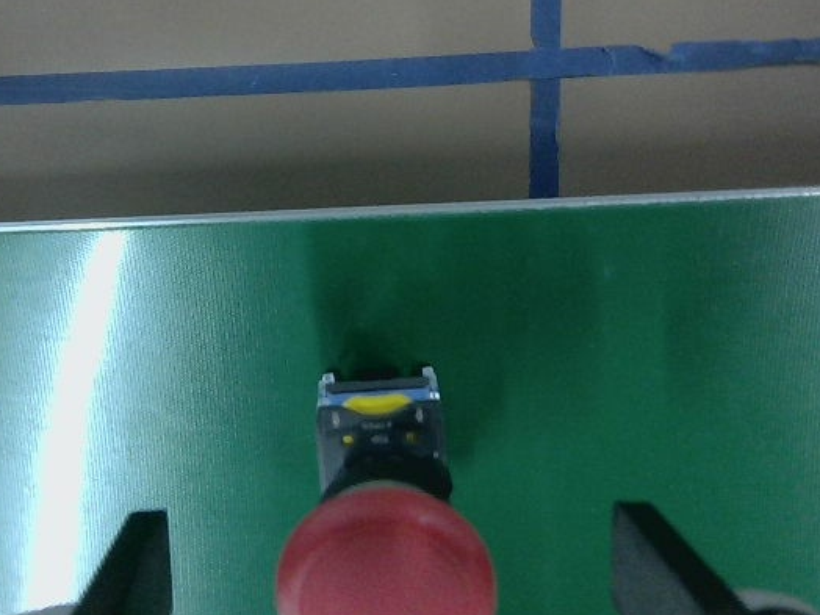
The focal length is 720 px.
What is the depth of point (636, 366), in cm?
19.0
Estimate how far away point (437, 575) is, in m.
0.14
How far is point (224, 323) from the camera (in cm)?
19.6
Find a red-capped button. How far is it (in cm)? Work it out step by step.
Pixel: (382, 561)
Edge pixels: (280, 561), (490, 561)
Size in pixels = 490 - 280 = 210 px
True size ≈ 4.4 cm
Distance from the camera = focal length * true size / size in pixels = 720 * 4.4 / 210 = 15.1 cm
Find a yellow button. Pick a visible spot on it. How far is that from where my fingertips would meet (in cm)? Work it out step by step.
Where the fingertips would meet: pixel (386, 527), depth ≈ 16.0 cm
Yellow button: pixel (365, 404), depth ≈ 18.2 cm
Ahead = object depth - fingertip depth = 18.2 - 16.0 = 2.2 cm
Right of the fingertips ≈ -0.4 cm
Down from the fingertips ≈ -2.2 cm
Straight-line distance = sqrt(ahead^2 + right^2 + down^2) = sqrt(2.2^2 + (-0.4)^2 + (-2.2)^2) = 3.1 cm
